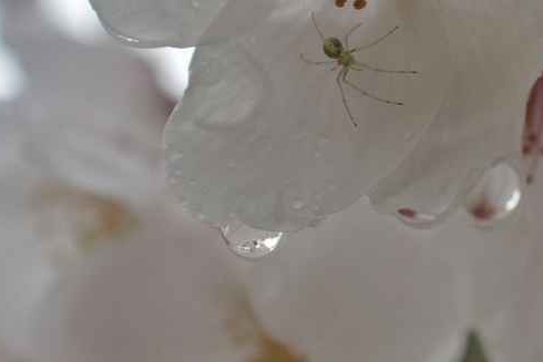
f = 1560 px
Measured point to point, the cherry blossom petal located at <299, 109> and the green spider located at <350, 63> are 0.004 m apart.
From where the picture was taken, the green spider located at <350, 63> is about 0.082 m away.
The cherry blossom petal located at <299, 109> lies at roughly 0.081 m from the camera.
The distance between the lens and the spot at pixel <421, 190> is 0.076 m.
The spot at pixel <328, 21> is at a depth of 0.086 m.
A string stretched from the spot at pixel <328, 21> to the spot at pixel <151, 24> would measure 0.011 m.
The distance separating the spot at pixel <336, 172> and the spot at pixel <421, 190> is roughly 0.004 m.
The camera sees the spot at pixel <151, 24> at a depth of 0.080 m.
